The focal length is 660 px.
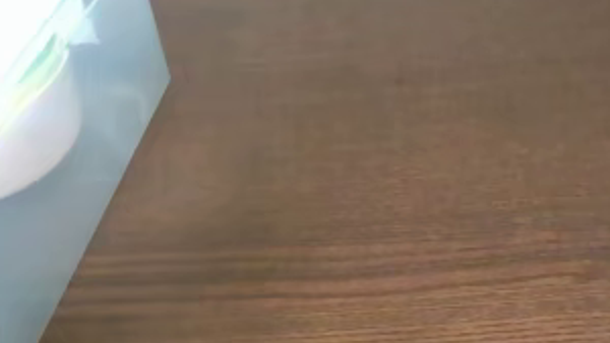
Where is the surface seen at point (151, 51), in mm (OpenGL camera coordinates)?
(-81, 64, -376)

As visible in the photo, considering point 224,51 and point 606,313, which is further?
point 224,51

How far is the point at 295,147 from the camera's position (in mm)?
345

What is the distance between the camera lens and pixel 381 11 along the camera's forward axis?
432 millimetres

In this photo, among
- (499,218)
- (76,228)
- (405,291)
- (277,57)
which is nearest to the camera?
(405,291)

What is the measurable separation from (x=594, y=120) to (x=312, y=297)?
0.172m

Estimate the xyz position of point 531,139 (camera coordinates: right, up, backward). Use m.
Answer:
(0.114, 0.016, -0.320)

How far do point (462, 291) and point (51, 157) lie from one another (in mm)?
175

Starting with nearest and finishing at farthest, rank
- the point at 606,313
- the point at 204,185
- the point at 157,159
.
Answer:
the point at 606,313 < the point at 204,185 < the point at 157,159

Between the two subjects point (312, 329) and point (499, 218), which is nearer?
point (312, 329)

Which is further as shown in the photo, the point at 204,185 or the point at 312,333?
the point at 204,185

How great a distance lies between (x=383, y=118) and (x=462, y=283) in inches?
4.57

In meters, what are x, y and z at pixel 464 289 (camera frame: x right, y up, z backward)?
(0.066, -0.048, -0.262)

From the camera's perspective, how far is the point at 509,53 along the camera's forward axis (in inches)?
14.77

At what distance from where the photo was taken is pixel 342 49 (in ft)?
1.326

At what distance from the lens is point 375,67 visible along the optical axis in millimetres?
385

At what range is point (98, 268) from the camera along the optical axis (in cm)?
30.5

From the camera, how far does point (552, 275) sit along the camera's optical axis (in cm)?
26.0

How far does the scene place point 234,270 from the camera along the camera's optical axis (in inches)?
11.42

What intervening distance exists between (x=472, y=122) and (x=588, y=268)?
10.6 centimetres

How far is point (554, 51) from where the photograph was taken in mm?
370

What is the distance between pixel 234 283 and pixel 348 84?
0.474ft

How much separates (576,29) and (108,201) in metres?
0.280
